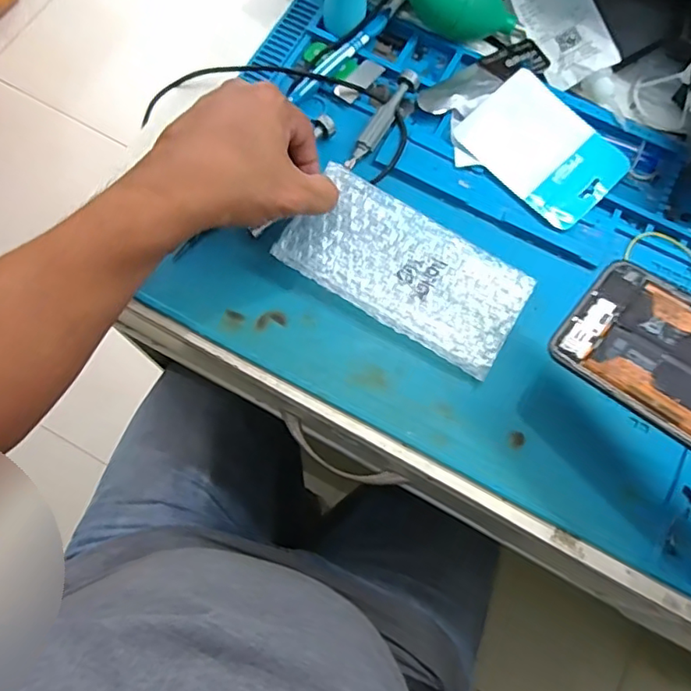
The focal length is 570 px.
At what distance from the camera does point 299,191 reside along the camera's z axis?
0.361 meters

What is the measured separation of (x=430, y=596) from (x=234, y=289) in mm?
362

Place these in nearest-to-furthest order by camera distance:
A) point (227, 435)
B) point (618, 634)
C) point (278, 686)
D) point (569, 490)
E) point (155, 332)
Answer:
point (278, 686) < point (569, 490) < point (155, 332) < point (227, 435) < point (618, 634)

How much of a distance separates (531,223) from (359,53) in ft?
0.660

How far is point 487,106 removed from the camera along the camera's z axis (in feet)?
1.500

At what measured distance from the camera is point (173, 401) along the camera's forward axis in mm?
617

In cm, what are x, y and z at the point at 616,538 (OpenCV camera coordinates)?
(17.9, 12.8, 37.5)

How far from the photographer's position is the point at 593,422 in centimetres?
39.8

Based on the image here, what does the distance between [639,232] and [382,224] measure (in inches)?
7.99

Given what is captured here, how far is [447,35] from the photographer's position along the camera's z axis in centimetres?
46.6

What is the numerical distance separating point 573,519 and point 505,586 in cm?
87.5

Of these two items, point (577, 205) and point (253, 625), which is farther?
point (577, 205)

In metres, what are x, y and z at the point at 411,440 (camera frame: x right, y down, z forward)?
(0.046, 0.066, 0.393)

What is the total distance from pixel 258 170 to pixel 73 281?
12.5cm

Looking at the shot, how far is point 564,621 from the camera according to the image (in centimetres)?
109.3

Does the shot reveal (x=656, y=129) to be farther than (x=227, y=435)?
No

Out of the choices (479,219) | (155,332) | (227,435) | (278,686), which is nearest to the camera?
(278,686)

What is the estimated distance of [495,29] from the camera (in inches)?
18.66

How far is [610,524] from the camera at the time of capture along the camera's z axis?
0.378 meters

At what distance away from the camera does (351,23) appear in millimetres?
473

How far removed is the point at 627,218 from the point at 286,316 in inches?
10.88

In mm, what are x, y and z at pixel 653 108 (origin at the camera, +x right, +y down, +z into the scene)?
(261, -201, 481)

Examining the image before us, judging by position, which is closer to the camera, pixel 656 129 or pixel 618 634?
pixel 656 129
